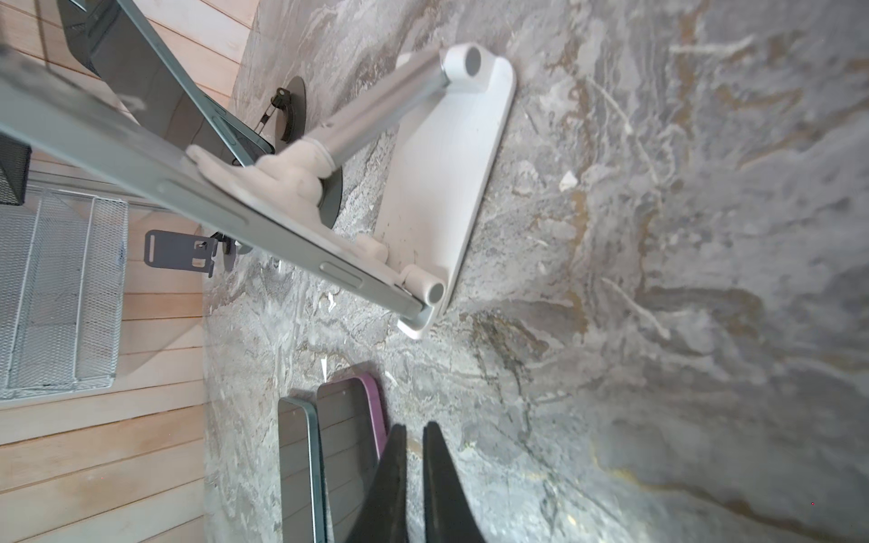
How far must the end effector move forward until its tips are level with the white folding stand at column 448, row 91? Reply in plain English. Depth-wise, along the approach, the white folding stand at column 448, row 91 lies in front of the fingers by 9.5 centimetres.
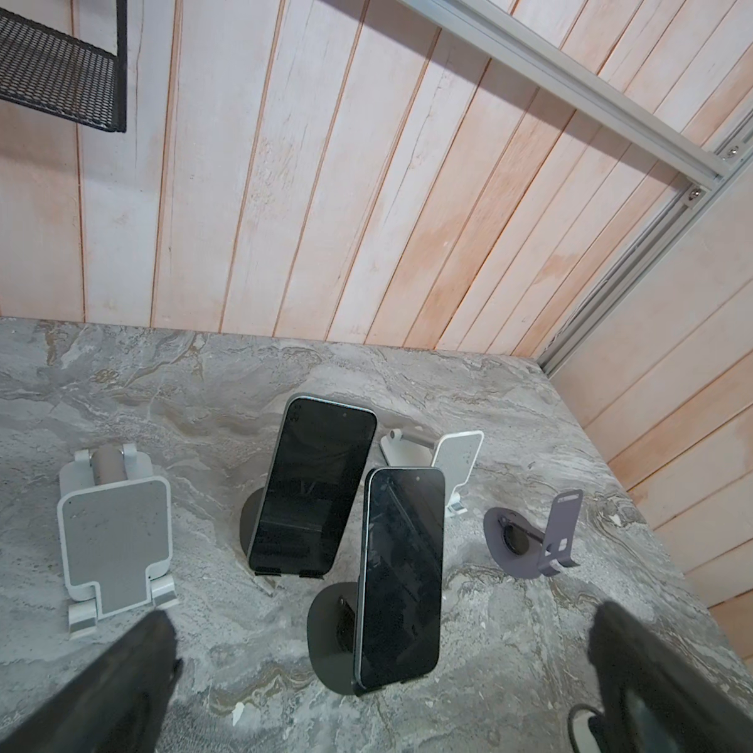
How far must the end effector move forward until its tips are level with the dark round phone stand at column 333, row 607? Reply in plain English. Depth-wise, along the approach, the dark round phone stand at column 333, row 607 lies in front of the fingers by 19.3 centimetres.
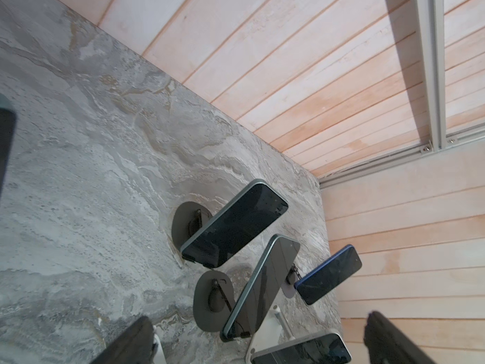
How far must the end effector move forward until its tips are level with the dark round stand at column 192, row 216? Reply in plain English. Depth-wise, along the approach, the dark round stand at column 192, row 216 lies in front of the fingers by 25.8 centimetres.
